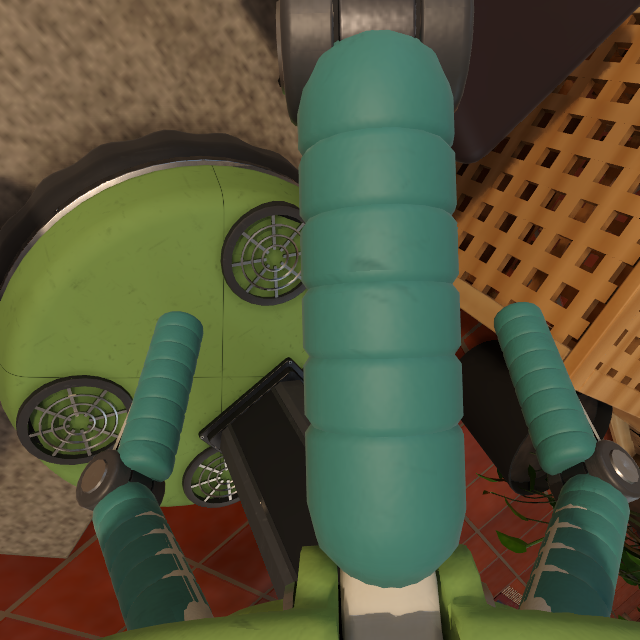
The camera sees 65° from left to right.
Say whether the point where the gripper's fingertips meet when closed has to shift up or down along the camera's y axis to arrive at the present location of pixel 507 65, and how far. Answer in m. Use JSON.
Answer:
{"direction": "up", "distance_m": 0.175}

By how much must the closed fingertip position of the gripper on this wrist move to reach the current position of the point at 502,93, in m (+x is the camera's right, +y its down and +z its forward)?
(0.137, -0.158, 0.265)

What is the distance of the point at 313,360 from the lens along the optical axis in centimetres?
4.3

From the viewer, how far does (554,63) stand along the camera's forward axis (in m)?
0.402

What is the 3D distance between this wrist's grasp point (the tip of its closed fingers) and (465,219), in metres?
0.707

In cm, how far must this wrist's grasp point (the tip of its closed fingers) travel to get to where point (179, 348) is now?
5.4

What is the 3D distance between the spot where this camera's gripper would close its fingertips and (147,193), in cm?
49.9

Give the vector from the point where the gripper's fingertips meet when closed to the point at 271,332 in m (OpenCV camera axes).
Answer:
(-0.074, 0.037, 0.565)

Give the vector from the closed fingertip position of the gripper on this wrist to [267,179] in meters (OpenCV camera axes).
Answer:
(-0.074, -0.159, 0.509)

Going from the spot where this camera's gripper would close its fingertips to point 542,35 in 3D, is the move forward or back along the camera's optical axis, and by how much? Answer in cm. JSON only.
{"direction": "forward", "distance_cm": 25.5}

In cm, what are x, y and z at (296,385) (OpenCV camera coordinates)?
(-3.4, 9.4, 71.7)

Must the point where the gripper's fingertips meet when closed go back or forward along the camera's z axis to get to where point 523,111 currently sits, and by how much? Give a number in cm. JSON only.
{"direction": "forward", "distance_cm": 28.3}

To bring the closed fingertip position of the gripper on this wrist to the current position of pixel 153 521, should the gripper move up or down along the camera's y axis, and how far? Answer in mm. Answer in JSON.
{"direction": "down", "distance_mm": 62}

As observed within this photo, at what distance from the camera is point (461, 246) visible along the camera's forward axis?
100.6 cm

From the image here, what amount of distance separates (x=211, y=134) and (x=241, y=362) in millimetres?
319

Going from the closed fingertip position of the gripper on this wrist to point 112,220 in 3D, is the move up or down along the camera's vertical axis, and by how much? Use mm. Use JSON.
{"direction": "up", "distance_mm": 89}

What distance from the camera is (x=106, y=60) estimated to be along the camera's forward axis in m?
0.664

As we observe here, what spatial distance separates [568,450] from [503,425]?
41.82 inches

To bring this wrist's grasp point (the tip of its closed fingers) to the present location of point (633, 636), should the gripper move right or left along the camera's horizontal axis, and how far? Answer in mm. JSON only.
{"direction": "right", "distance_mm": 18}

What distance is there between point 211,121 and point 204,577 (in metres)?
1.084
